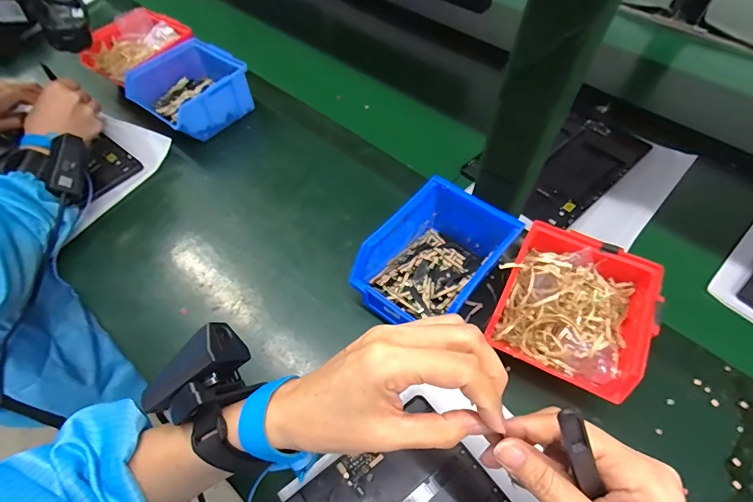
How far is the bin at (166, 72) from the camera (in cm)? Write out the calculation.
Edges: (152, 58), (242, 118)
True size ≈ 15.5 cm
Size in the image = √((242 − 152)² + (118 − 58)²) = 108 px
Focal length ≈ 380 px
Depth = focal length × true size ÷ size in the image = 380 × 15.5 ÷ 108 = 54.5 cm
